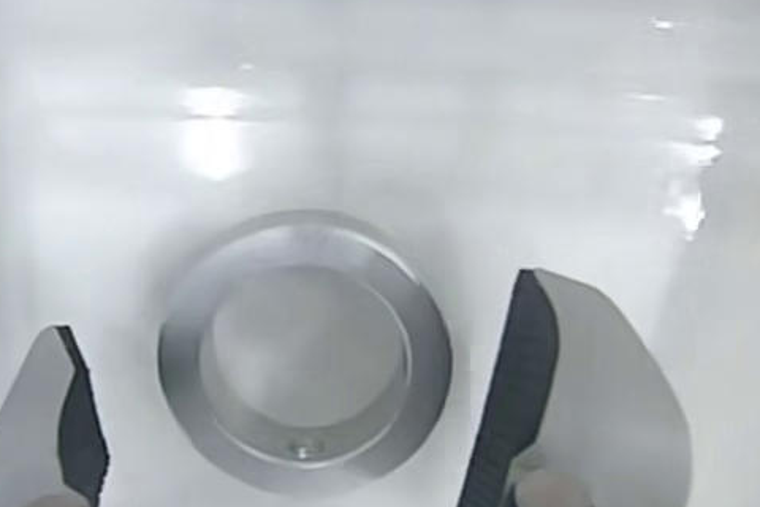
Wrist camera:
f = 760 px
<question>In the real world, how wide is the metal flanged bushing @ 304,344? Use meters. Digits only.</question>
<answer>0.05</answer>
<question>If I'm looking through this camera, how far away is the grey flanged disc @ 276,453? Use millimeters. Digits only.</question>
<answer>140</answer>
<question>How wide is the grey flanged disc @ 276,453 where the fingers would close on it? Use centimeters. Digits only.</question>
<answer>5</answer>
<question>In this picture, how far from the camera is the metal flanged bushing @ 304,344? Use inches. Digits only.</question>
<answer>6</answer>
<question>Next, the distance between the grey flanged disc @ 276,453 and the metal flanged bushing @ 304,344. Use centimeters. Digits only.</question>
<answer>2</answer>
